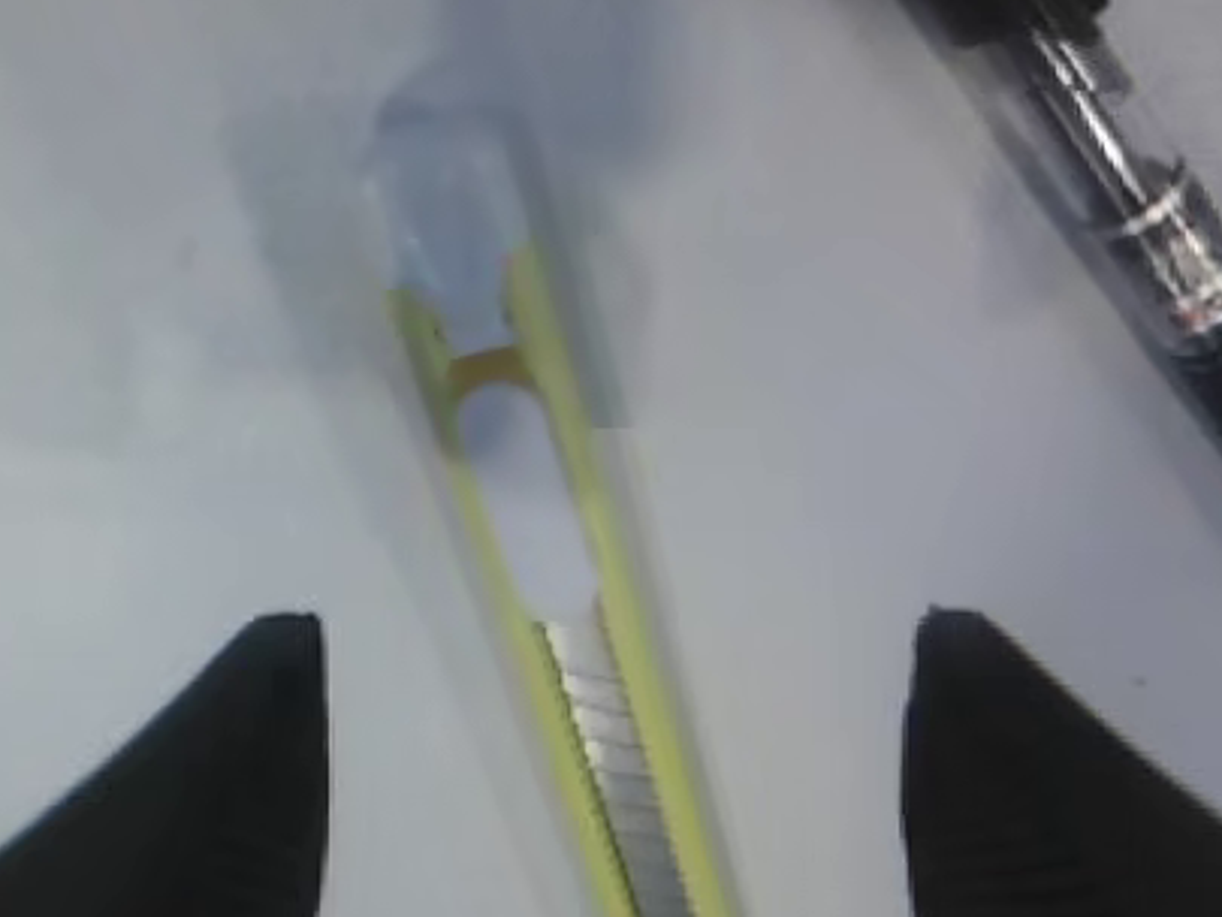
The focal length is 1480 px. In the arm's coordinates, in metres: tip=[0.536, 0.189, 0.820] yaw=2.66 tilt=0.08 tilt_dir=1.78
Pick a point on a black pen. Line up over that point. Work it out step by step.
Black pen: at (1078, 140)
Where the gripper would land: (597, 478)
Gap right in the picture ≈ 0.046 m
Gap up in the picture ≈ 0.037 m
Picture right, in the arm's axes = (cos(yaw), sin(yaw)) = (cos(2.66), sin(2.66)) = (-0.886, 0.463)
Picture up, in the arm's axes = (-sin(yaw), cos(yaw)) = (-0.463, -0.886)
Move = gap right × picture right + gap up × picture up = 0.046 × (-0.886, 0.463) + 0.037 × (-0.463, -0.886) = (-0.058, -0.011) m
Goal = tip + move = (0.536, 0.189) + (-0.058, -0.011) = (0.478, 0.178) m
Length of the move = √((-0.058)² + (-0.011)²) = 0.059 m
Lined up to begin with (within 0.02 m)? 0.059 ≥ 0.02, so no
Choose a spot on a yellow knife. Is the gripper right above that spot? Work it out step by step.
Yellow knife: at (559, 653)
Where the gripper would land: (597, 478)
Gap right in the picture ≈ -0.004 m
Gap up in the picture ≈ -0.023 m
Picture right, in the arm's axes = (cos(yaw), sin(yaw)) = (cos(2.66), sin(2.66)) = (-0.886, 0.463)
Picture up, in the arm's axes = (-sin(yaw), cos(yaw)) = (-0.463, -0.886)
Move = gap right × picture right + gap up × picture up = -0.004 × (-0.886, 0.463) + (-0.023) × (-0.463, -0.886) = (0.014, 0.019) m
Goal = tip + move = (0.536, 0.189) + (0.014, 0.019) = (0.550, 0.208) m
Length of the move = √(0.014² + 0.019²) = 0.024 m
Lined up (within 0.02 m)? 0.024 ≥ 0.02, so no
